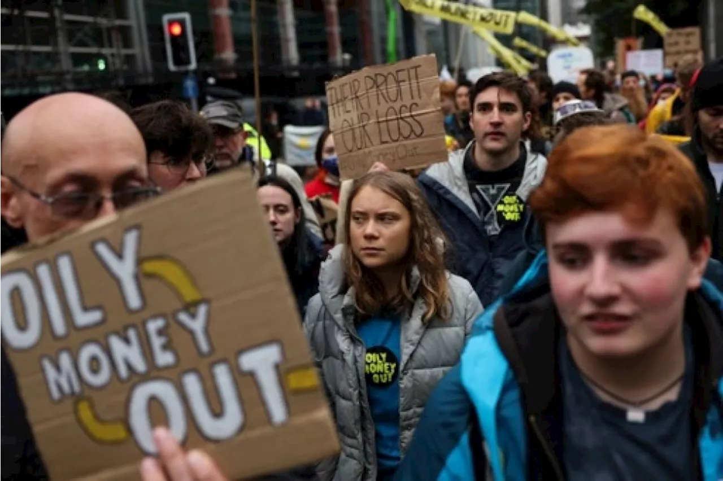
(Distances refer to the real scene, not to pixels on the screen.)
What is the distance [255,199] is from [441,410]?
0.60 m

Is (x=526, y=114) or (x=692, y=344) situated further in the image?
(x=526, y=114)

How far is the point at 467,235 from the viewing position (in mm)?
4438

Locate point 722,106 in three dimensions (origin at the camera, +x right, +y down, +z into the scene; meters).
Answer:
(1.50, -0.56, 3.82)

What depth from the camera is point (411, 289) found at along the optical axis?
3129 millimetres

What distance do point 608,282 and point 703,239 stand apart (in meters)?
0.27

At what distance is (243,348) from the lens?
1.40 meters

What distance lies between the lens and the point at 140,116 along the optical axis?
3.07m

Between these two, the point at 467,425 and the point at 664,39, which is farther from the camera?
the point at 664,39

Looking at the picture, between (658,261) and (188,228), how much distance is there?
0.79 metres

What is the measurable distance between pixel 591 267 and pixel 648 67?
16212mm

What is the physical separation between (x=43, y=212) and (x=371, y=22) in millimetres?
44675

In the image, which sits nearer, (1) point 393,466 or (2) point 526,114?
(1) point 393,466

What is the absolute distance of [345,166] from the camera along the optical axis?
15.9ft

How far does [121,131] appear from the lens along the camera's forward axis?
1677mm

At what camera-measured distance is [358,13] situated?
44312 mm

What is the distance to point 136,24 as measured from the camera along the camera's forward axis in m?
24.8

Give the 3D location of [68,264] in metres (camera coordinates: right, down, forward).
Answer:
(-0.46, 0.04, 1.44)

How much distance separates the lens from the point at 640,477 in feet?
5.32

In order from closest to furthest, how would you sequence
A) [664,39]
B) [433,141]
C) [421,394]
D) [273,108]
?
[421,394] < [433,141] < [664,39] < [273,108]

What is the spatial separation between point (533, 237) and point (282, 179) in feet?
3.82

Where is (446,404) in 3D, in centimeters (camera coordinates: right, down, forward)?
(16, 31, 173)

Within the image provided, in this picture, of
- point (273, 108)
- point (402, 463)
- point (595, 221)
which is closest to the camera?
point (595, 221)
